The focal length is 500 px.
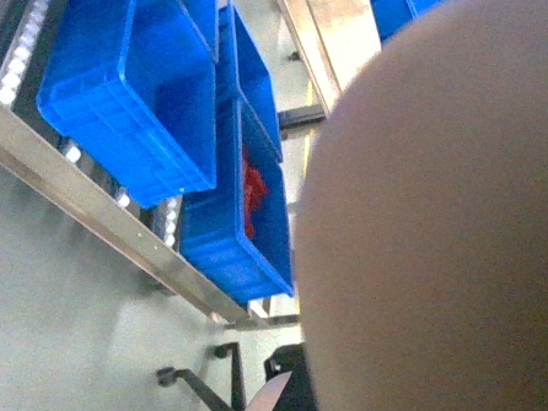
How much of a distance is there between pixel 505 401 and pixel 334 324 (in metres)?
0.025

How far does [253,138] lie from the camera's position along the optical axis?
146.8cm

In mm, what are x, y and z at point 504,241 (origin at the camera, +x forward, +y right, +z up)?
(57, 28, -4)

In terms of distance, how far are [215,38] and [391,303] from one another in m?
1.343

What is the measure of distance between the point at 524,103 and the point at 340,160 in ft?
0.083

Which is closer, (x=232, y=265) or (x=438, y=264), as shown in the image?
(x=438, y=264)

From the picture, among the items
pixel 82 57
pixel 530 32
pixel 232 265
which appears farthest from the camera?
pixel 232 265

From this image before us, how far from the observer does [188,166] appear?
3.186ft

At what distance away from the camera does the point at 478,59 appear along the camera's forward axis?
6.1cm

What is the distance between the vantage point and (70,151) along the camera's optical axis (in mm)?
932

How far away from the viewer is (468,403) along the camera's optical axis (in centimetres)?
6.0

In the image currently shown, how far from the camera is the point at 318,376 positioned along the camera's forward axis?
7.5 centimetres

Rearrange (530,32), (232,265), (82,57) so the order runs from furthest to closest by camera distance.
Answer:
(232,265) → (82,57) → (530,32)

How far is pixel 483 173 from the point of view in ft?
0.189

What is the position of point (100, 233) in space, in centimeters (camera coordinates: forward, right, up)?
(104.6, -34.9, -5.8)

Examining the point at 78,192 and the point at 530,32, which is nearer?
the point at 530,32

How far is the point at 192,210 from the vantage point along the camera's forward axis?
120.7 cm

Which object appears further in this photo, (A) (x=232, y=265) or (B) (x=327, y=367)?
(A) (x=232, y=265)

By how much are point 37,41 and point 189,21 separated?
0.351 m

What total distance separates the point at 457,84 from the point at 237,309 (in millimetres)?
1339

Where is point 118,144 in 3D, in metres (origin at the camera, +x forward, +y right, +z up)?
(0.923, -0.275, 0.110)

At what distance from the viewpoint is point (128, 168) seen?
3.222ft

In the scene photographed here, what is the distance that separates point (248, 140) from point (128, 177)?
0.514 meters
